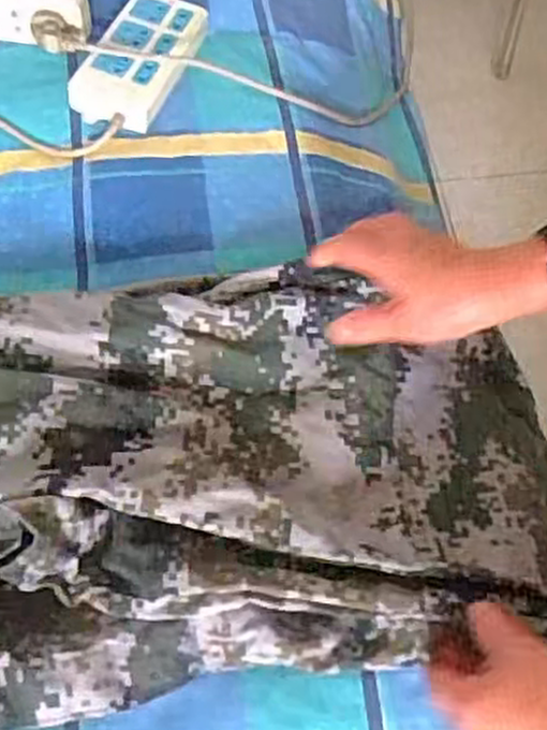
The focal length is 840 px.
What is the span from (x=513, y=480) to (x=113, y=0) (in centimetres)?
57.3

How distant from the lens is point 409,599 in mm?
531

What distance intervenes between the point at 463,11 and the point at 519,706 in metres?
1.548

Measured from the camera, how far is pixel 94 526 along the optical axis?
0.573m

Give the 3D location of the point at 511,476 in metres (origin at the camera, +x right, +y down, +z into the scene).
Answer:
(0.164, 0.075, 0.601)

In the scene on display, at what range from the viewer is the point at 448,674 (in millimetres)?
500

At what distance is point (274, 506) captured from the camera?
22.02 inches

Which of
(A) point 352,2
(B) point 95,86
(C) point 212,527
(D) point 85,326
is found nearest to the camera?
(C) point 212,527

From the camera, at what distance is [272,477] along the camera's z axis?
0.595 meters

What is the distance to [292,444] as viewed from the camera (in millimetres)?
604

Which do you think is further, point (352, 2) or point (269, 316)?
point (352, 2)

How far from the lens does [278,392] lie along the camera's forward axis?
628mm

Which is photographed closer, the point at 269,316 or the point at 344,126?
the point at 269,316

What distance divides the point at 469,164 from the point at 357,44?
712 mm

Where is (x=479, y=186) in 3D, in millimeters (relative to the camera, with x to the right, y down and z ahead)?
(371, -322, 1501)

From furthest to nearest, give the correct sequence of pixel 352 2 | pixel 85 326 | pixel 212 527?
pixel 352 2 > pixel 85 326 > pixel 212 527

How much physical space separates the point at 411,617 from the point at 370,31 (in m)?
0.595

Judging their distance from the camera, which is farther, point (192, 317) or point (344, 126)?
point (344, 126)

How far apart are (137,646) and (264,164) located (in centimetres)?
39.9

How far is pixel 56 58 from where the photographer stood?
0.731 meters

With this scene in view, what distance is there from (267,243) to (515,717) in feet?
1.246

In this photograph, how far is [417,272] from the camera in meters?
0.517

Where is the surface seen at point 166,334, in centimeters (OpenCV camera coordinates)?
(-7.7, -2.2, 60.3)
